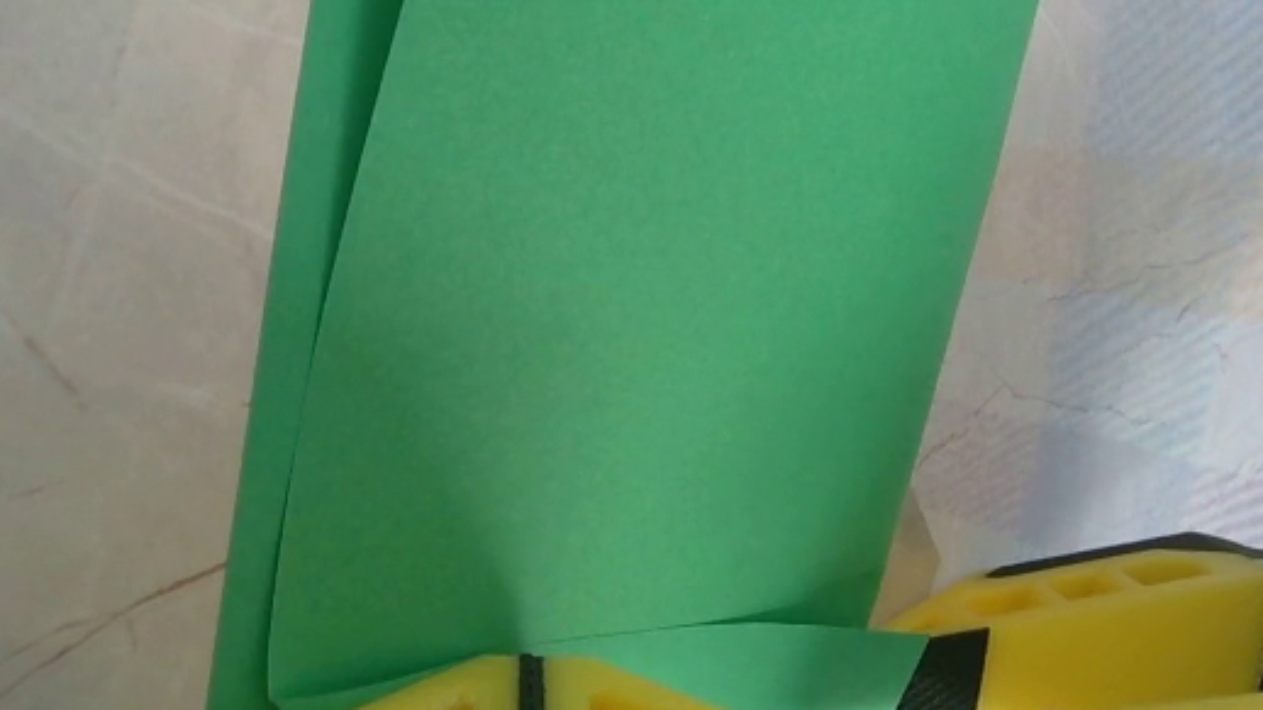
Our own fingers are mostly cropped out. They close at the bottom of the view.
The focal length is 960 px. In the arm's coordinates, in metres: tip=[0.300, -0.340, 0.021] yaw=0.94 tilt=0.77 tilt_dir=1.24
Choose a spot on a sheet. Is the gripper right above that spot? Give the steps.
Sheet: pixel (683, 196)
Spot straight below the gripper: (515, 697)
Gap right in the image ≈ 0.019 m
Gap up in the image ≈ 0.049 m
Image right, in the arm's axes = (cos(yaw), sin(yaw)) = (cos(0.94), sin(0.94)) = (0.590, 0.808)
Image up, in the arm's axes = (-sin(yaw), cos(yaw)) = (-0.808, 0.590)
Move = gap right × image right + gap up × image up = 0.019 × (0.590, 0.808) + 0.049 × (-0.808, 0.590) = (-0.028, 0.044) m
New position = tip + move = (0.300, -0.340) + (-0.028, 0.044) = (0.272, -0.296) m
Length of the move = √((-0.028)² + 0.044²) = 0.052 m
Lined up (within 0.02 m)? 0.052 ≥ 0.02, so no
